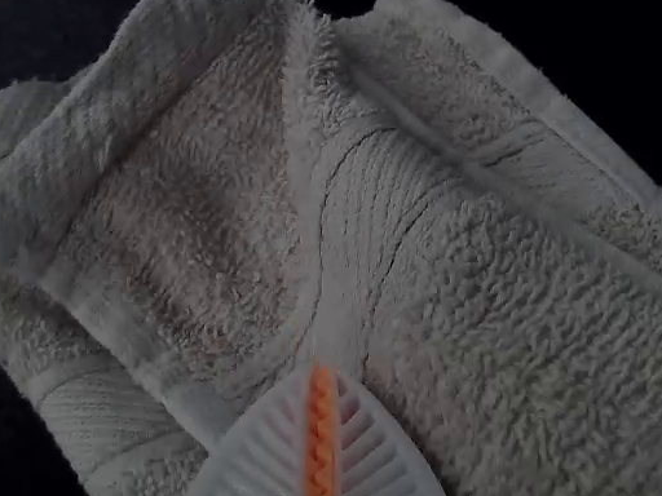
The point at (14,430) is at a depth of 17.7 cm.
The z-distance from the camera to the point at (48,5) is 28.1 cm.
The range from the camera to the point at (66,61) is 24.6 cm.
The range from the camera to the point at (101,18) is 24.8 cm.
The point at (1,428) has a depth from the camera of 18.0 cm.
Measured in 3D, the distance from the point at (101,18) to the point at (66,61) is 2.1 cm.
